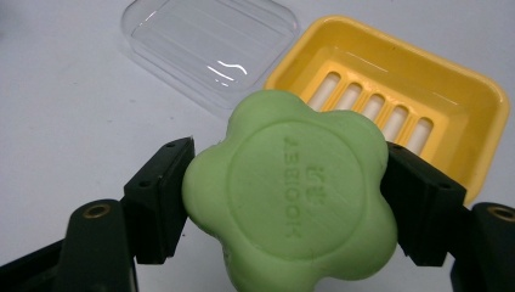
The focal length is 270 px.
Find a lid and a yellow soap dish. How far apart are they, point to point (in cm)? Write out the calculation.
Lid: pixel (209, 44), depth ≈ 22.3 cm
Yellow soap dish: pixel (436, 106), depth ≈ 17.9 cm
Gap in the image plane ≈ 17.3 cm
Depth gap = 22.3 - 17.9 = 4.4 cm
Straight-line distance = √(gap in the image plane² + depth gap²) = √(17.3² + 4.4²) = 17.9 cm
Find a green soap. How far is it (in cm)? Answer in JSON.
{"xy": [281, 195], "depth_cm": 6.5}
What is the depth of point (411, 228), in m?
0.074
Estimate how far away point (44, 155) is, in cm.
18.8
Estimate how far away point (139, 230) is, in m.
0.069
